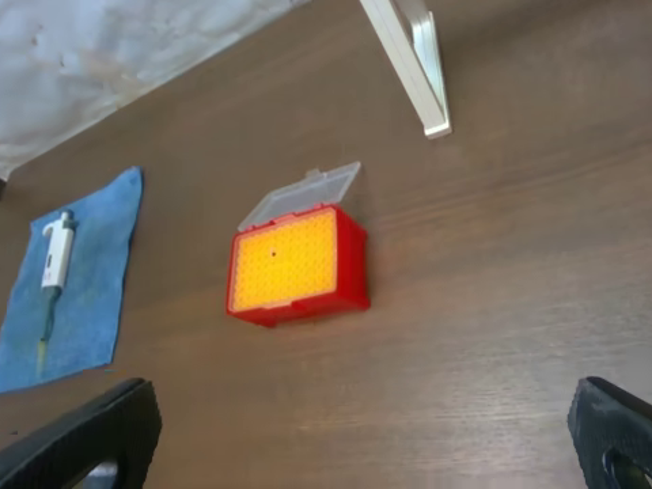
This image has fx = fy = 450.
<question>Let me know the depth of point [344, 389].
1. 0.673m
2. 0.225m
3. 1.164m
4. 0.389m</question>
<answer>4. 0.389m</answer>
<question>Estimate how far from the lens point [224, 30] is.
1. 0.704m
2. 0.300m
3. 0.460m</question>
<answer>1. 0.704m</answer>
<question>From this vantage point, how far off is point [260, 268]?
1. 0.416m
2. 0.216m</question>
<answer>1. 0.416m</answer>
<question>How far from the camera would you say point [467, 344] is?
1. 0.168m
2. 0.344m</question>
<answer>2. 0.344m</answer>
<question>Say how far point [467, 344] is from point [344, 389].
1. 0.116m
2. 0.441m
3. 0.859m
4. 0.227m</question>
<answer>1. 0.116m</answer>
<question>Estimate the distance that separates point [410, 408] and point [260, 268].
1. 0.395m
2. 0.865m
3. 0.180m
4. 0.082m</question>
<answer>3. 0.180m</answer>
<question>Distance of point [329, 40] from the lens?
1. 0.059m
2. 0.127m
3. 0.273m
4. 0.588m</question>
<answer>4. 0.588m</answer>
<question>distance camera point [410, 408]
1. 0.177m
2. 0.350m</question>
<answer>2. 0.350m</answer>
